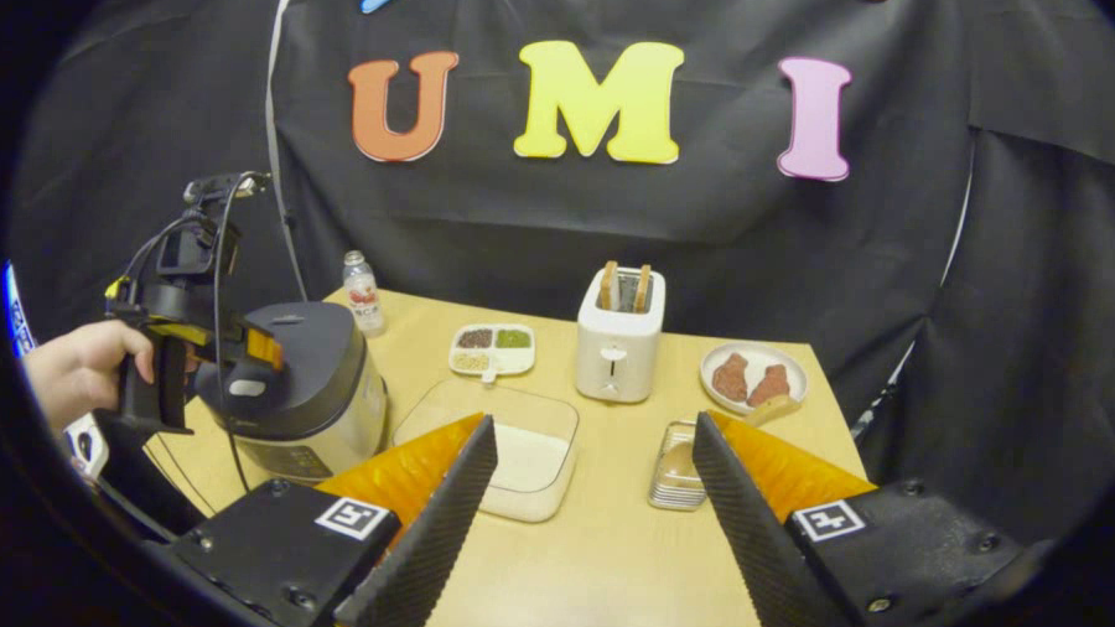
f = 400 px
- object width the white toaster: 11.6 cm.
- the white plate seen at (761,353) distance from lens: 71.0 cm.
